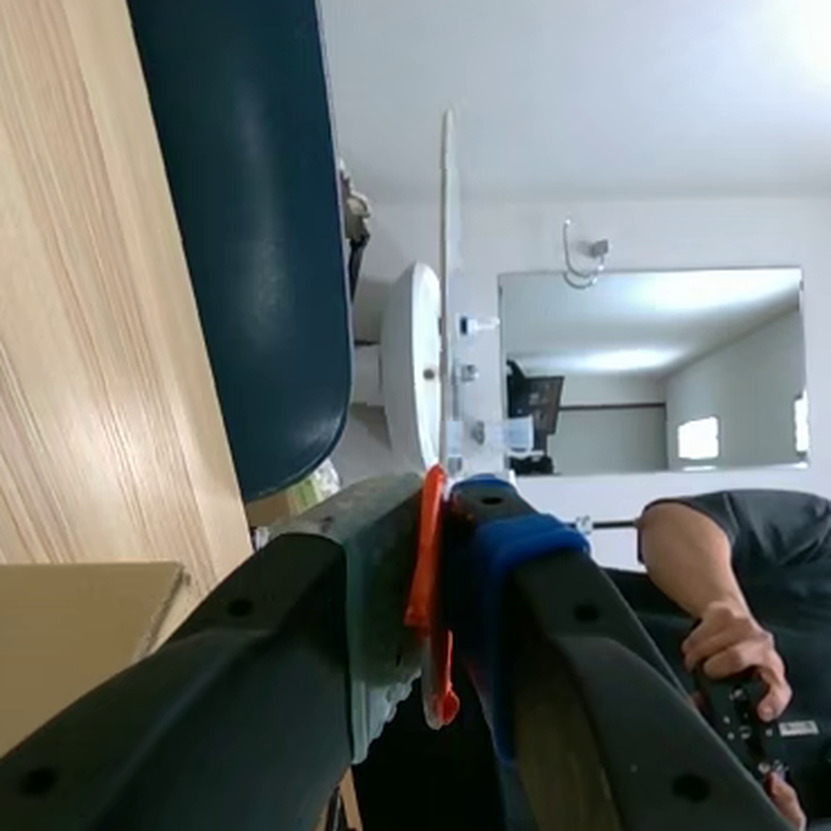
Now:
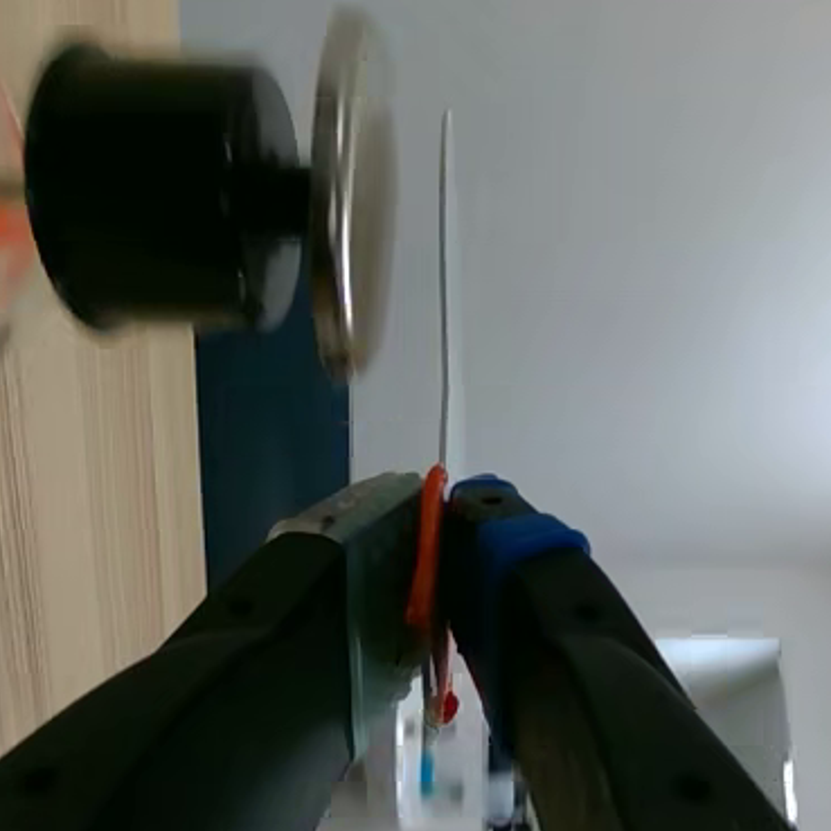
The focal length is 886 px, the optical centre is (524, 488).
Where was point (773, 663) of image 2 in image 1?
[794, 295]
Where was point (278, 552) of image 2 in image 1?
on the gripper
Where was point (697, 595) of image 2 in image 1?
[716, 228]
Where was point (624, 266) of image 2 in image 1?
out of view
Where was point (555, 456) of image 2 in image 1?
[563, 72]
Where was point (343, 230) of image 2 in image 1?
moved
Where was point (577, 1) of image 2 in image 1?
out of view
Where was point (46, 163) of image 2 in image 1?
moved
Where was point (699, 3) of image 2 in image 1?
out of view
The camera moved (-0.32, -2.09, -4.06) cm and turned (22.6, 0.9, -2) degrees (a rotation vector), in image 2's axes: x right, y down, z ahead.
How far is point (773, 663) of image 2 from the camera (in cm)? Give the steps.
Same point in image 1: (794, 295)
Lens distortion: small
Corrected for the turn = (794, 295) rotated by (-22.6, -0.9, 2) degrees = (778, 658)
Parallax in x = 778 - 773 = 5 px, too small to triangulate
Estimated depth: about 276.4 cm
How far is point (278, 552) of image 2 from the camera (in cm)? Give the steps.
Same point in image 1: it moves with the camera, so can't triangulate
Estimated depth: about 9.9 cm
